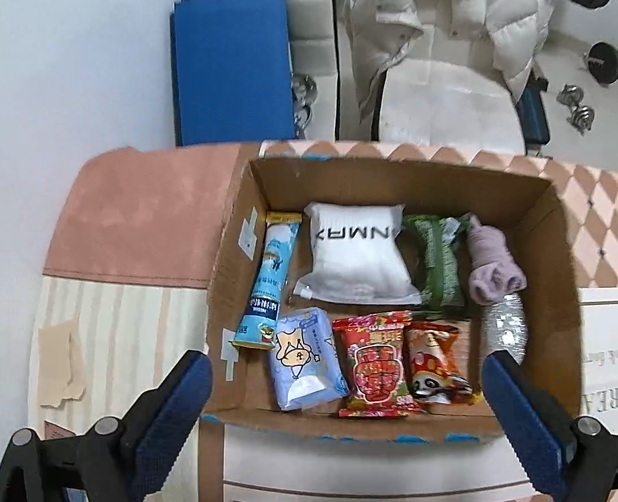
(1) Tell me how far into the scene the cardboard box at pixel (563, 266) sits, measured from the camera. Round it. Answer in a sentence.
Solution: Along the camera's viewing axis, the cardboard box at pixel (563, 266) is 28 cm out.
